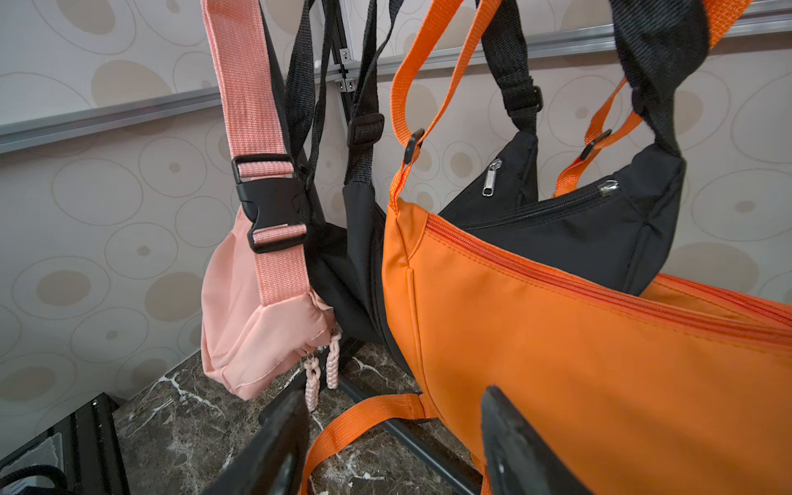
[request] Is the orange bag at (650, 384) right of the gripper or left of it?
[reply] right
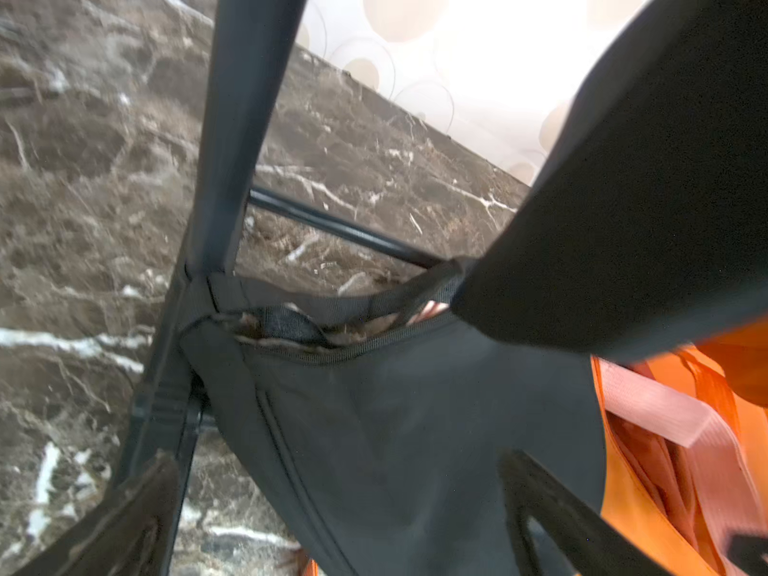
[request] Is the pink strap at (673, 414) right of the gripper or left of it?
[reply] right
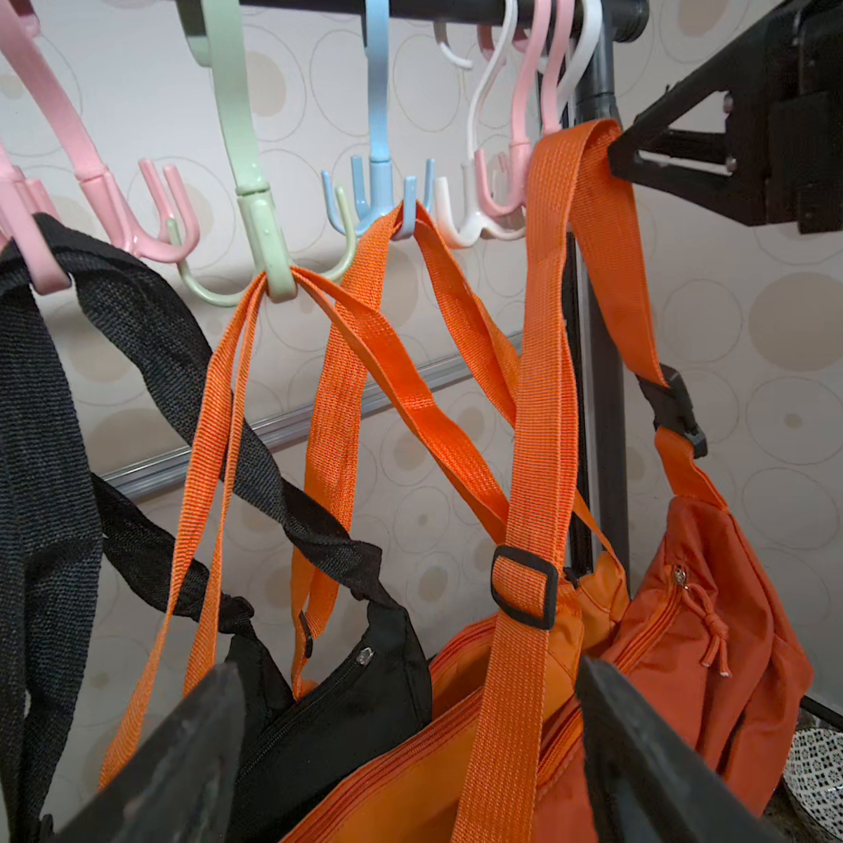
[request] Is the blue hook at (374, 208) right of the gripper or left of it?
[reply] left
